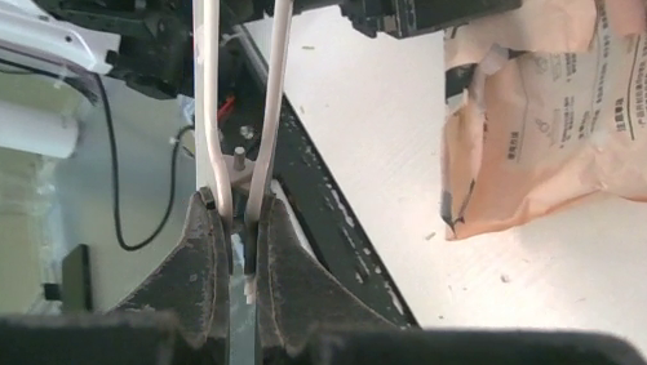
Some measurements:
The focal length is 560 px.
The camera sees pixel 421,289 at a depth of 41.2 centimetres.
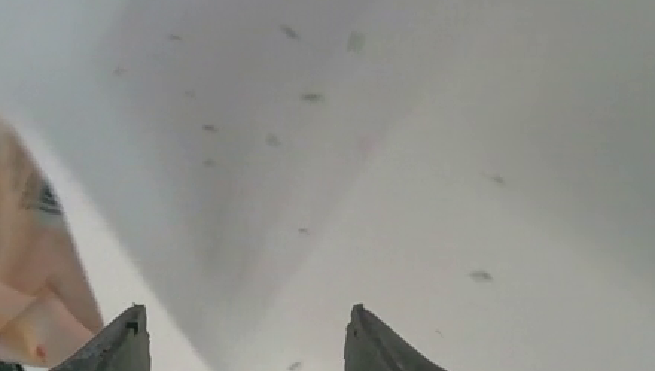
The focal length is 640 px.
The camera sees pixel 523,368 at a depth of 26.1 centimetres.
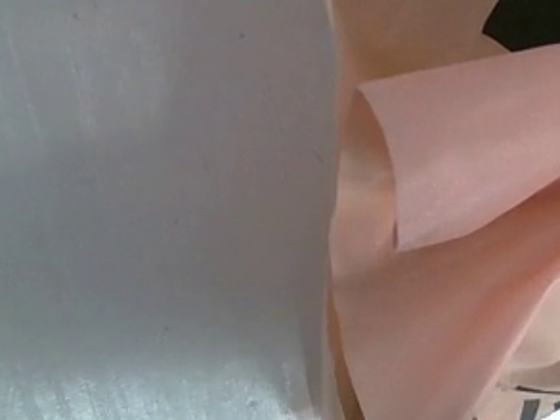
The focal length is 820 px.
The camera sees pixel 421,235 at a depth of 10.5 centimetres.
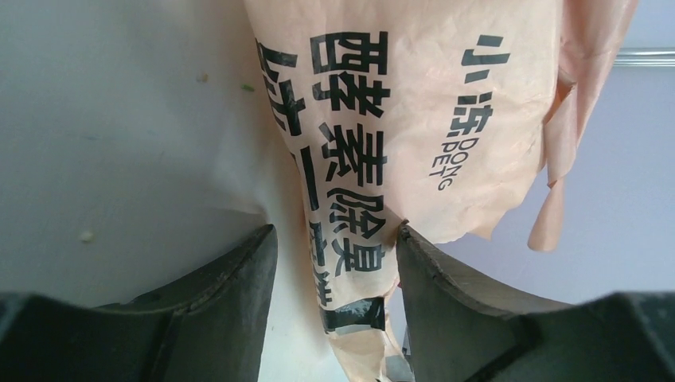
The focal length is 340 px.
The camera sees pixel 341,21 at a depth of 9.1 centimetres.
